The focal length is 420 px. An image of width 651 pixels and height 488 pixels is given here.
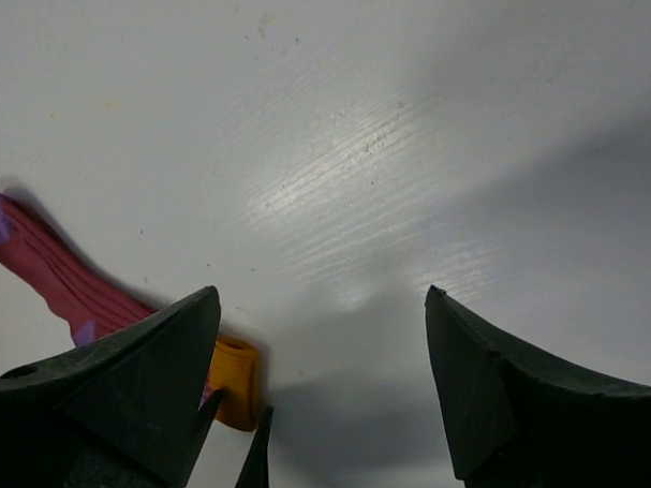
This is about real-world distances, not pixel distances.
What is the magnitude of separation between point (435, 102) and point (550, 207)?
0.075 meters

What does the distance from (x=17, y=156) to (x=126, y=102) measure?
0.155 meters

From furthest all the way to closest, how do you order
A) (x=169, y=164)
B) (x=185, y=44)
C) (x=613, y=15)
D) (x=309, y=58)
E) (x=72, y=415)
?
(x=169, y=164) > (x=185, y=44) > (x=309, y=58) > (x=613, y=15) > (x=72, y=415)

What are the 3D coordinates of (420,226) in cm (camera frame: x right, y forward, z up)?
(5.2, 22.8, 0.9)

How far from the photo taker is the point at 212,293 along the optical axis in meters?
0.143

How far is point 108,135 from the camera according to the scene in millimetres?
319

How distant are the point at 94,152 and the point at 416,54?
0.259 m

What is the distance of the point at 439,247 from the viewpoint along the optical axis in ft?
0.741

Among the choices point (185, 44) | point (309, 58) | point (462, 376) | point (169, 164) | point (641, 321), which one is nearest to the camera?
point (462, 376)

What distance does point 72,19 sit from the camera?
0.302 meters

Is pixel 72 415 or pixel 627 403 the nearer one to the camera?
pixel 627 403

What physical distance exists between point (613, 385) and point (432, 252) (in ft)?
0.540

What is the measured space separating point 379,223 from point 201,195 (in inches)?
5.15

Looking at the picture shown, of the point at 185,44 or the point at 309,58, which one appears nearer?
the point at 309,58

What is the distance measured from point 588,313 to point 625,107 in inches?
3.76

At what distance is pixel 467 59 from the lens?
0.195 meters

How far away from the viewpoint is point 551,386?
0.209 feet

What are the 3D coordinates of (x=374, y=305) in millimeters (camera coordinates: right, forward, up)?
(30, 254, -37)

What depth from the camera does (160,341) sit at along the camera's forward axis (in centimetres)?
10.1

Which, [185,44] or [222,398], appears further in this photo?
[222,398]

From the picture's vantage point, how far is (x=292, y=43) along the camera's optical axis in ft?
0.762

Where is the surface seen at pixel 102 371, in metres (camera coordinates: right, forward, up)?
(-0.041, 0.078, -0.024)

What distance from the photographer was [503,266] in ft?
0.699
